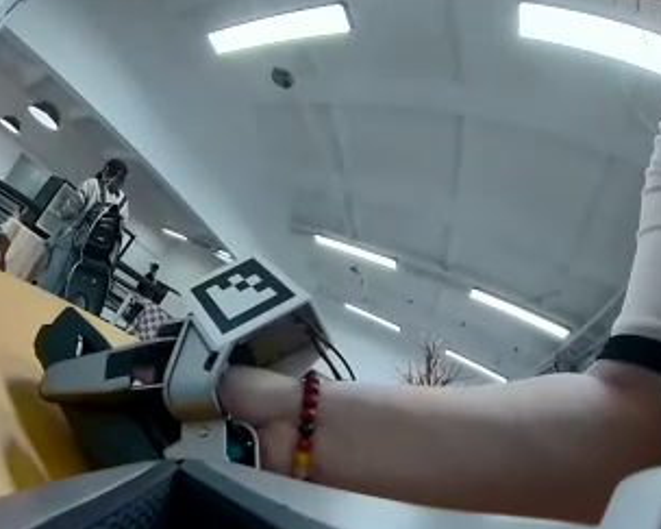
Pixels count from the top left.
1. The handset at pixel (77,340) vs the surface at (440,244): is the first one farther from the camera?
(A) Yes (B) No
B
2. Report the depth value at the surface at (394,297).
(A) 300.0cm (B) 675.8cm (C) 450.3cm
B
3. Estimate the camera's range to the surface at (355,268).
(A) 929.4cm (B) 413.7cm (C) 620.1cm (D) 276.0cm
C
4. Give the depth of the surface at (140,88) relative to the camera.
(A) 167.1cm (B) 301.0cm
B
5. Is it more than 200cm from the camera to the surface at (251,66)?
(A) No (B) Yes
B
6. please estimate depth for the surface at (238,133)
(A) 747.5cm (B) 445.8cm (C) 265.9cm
B
